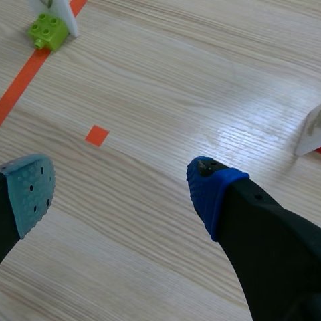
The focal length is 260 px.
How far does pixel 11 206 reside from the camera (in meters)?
0.10

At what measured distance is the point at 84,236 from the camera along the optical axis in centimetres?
25.4

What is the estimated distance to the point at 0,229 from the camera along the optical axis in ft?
0.31

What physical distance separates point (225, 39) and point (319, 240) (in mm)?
303

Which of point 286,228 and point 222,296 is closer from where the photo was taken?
point 286,228

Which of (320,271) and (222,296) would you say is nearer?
(320,271)

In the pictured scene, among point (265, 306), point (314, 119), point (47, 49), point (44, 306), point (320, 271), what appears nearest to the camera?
point (320, 271)

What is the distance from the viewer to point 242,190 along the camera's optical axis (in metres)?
0.10

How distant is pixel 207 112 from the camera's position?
293 millimetres

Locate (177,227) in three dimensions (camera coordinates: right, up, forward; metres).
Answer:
(0.016, -0.066, 0.258)

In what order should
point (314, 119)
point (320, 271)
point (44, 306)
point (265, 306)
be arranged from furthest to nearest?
1. point (314, 119)
2. point (44, 306)
3. point (265, 306)
4. point (320, 271)

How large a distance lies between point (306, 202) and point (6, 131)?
0.33m

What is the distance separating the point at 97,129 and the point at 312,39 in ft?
0.91

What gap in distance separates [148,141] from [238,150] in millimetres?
96

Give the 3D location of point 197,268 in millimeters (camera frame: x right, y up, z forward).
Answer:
(34, -101, 247)

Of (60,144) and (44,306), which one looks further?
(60,144)

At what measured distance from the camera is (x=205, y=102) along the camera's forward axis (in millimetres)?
296

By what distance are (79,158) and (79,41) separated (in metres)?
0.15

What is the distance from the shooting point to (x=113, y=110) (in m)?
0.29

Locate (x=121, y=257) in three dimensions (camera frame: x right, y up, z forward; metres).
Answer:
(-0.038, -0.093, 0.249)

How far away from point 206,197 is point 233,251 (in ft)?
0.08

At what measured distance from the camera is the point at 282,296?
7.8cm

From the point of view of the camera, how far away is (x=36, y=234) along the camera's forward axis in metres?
0.25
